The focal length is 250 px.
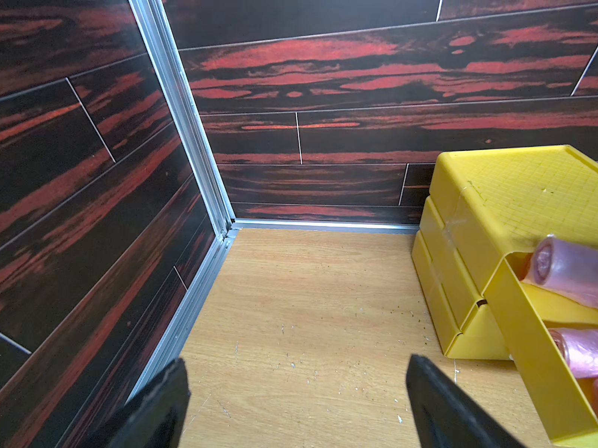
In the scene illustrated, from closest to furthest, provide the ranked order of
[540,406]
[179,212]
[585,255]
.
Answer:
[540,406] < [585,255] < [179,212]

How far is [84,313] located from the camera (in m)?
0.337

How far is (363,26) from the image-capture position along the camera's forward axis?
0.379m

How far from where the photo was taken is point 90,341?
34.6cm

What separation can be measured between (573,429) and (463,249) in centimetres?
18.1

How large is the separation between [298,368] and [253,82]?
0.467m

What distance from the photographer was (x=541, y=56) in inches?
14.80

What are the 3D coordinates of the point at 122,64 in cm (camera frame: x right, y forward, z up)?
(-26.8, 37.9, 22.8)

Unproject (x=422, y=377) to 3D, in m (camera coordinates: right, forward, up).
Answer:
(0.040, 0.082, -0.047)

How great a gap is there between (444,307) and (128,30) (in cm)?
62.5

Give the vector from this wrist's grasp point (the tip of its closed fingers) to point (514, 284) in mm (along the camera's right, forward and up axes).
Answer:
(204, 145, -2)

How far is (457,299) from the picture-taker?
34.2 centimetres

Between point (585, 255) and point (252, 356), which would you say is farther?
point (252, 356)

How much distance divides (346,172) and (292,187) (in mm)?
129

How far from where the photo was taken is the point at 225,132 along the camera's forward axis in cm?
53.1

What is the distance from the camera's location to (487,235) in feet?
0.900

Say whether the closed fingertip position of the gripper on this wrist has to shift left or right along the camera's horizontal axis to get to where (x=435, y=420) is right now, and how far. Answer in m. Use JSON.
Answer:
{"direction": "right", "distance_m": 0.041}

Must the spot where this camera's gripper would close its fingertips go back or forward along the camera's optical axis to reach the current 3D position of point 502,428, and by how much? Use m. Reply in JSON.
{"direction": "back", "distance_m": 0.034}

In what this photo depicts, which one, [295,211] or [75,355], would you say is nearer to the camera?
[75,355]

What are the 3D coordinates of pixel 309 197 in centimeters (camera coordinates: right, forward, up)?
(2.5, 60.4, 5.9)

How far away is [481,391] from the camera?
35.7 cm

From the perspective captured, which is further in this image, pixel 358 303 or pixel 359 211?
pixel 359 211

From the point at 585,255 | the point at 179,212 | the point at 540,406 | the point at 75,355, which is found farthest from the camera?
the point at 179,212

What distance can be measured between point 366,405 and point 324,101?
46.2 centimetres

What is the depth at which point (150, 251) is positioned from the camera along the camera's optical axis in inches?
17.62

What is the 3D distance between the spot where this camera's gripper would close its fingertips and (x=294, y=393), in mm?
335

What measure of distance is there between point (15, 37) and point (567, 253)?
1.905ft
